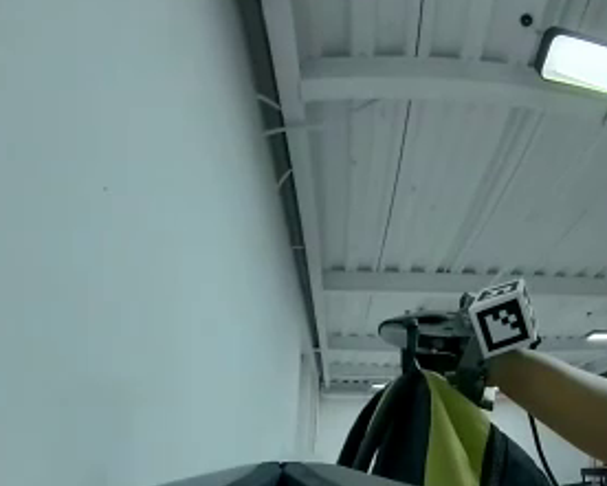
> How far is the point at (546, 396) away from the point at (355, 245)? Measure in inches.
88.3in
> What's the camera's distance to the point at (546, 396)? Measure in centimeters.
33.8cm
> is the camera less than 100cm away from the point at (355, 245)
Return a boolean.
false
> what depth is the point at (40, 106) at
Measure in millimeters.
312mm
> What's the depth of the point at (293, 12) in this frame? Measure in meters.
1.280m
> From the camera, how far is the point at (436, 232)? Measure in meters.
2.340m
